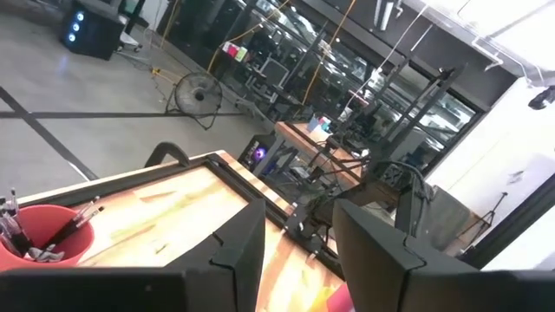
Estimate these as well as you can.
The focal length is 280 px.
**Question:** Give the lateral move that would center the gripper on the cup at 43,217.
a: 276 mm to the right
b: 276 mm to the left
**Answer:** b

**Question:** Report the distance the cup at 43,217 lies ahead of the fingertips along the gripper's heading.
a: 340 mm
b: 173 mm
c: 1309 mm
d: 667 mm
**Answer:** b

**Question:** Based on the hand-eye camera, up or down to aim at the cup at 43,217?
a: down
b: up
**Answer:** a

